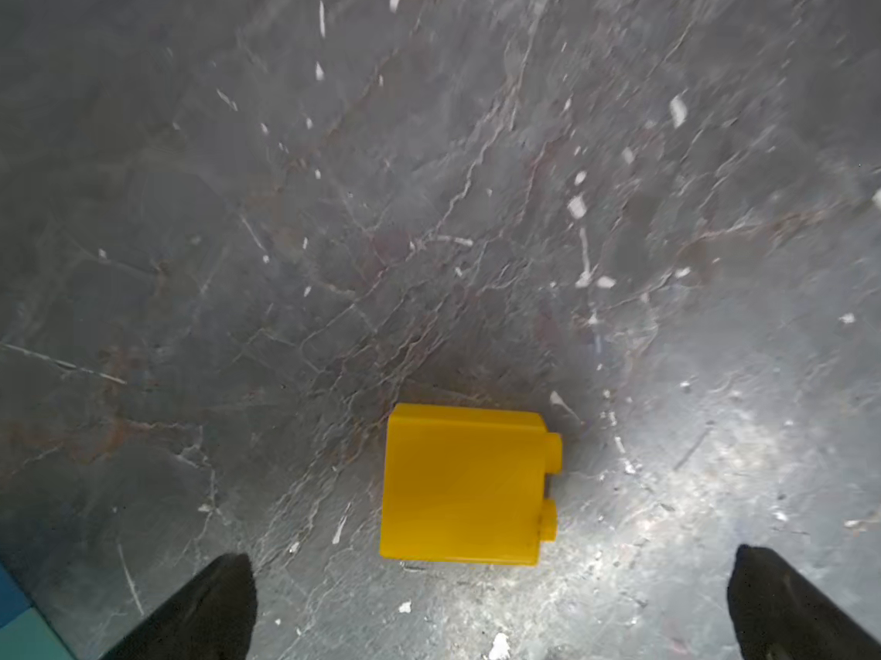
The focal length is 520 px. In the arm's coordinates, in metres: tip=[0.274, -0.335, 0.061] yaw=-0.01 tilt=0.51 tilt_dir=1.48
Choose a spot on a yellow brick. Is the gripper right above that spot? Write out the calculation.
Yellow brick: pixel (467, 485)
Going straight down, the gripper lands at: (488, 531)
Error right in the picture ~ -0.005 m
Error up in the picture ~ 0.010 m
Picture right, in the arm's axes = (cos(yaw), sin(yaw)) = (cos(-0.01), sin(-0.01)) = (1.000, -0.010)
Picture up, in the arm's axes = (-sin(yaw), cos(yaw)) = (0.010, 1.000)
Move = error right * picture right + error up * picture up = -0.005 * (1.000, -0.010) + 0.010 * (0.010, 1.000) = (-0.005, 0.010) m
New position = tip + move = (0.274, -0.335) + (-0.005, 0.010) = (0.269, -0.325) m
Distance to move = sqrt((-0.005)**2 + 0.010**2) = 0.011 m
Lined up (within 0.02 m)? 0.011 < 0.02, so yes
